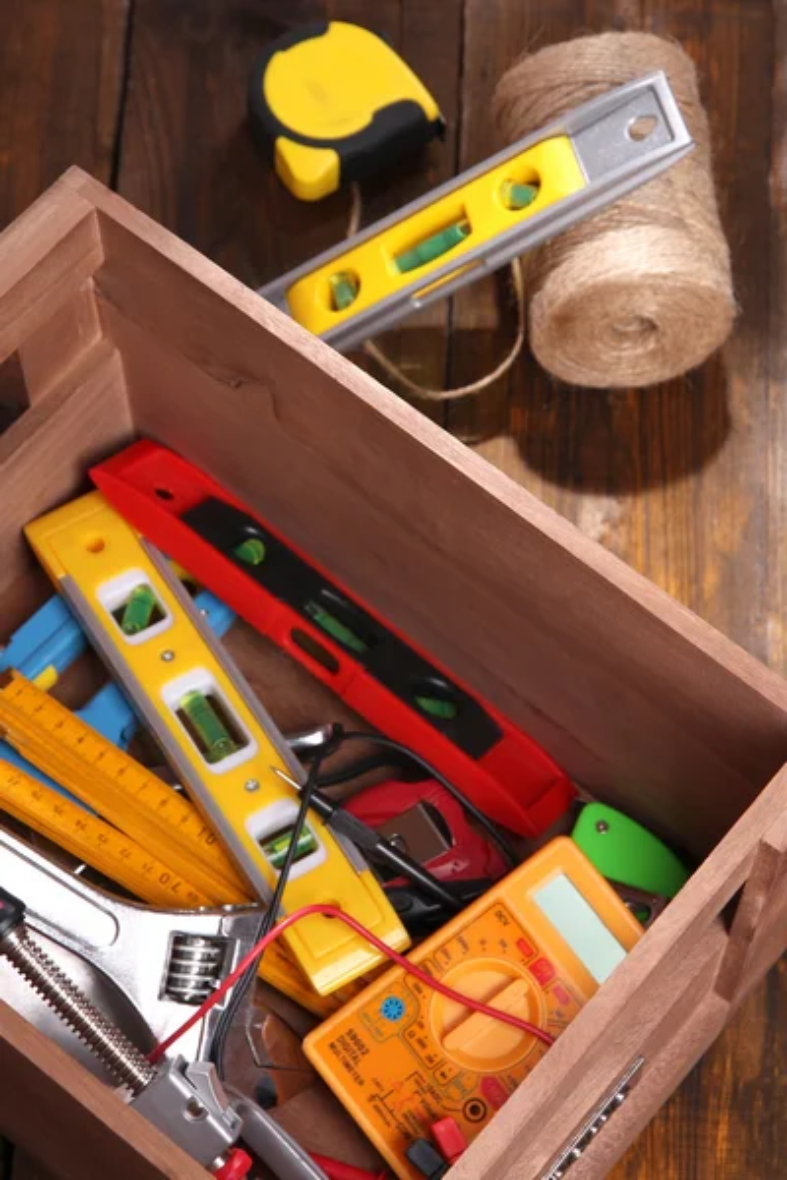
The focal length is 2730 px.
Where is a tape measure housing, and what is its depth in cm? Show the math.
Location: (337, 107)
Edges: (248, 101), (441, 117)
Apparent size = sqrt((441 - 248)^2 + (117 - 101)^2) = 194 px
Actual size: about 8.4 cm
Depth = focal length * actual size / apparent size = 2730 * 8.4 / 194 = 118.2 cm
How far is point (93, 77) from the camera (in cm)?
122.7
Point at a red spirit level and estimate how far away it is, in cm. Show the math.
Location: (335, 636)
Edges: (111, 459), (559, 817)
Apparent size = sqrt((559 - 111)^2 + (817 - 459)^2) = 573 px
Actual size: about 22.1 cm
Depth = focal length * actual size / apparent size = 2730 * 22.1 / 573 = 105.3 cm
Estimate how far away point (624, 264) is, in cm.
110.6
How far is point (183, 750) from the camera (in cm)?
102.4
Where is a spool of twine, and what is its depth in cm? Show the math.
Location: (628, 246)
Edges: (597, 38), (644, 384)
Apparent size = sqrt((644 - 597)^2 + (384 - 38)^2) = 349 px
Actual size: about 14.4 cm
Depth = focal length * actual size / apparent size = 2730 * 14.4 / 349 = 112.6 cm
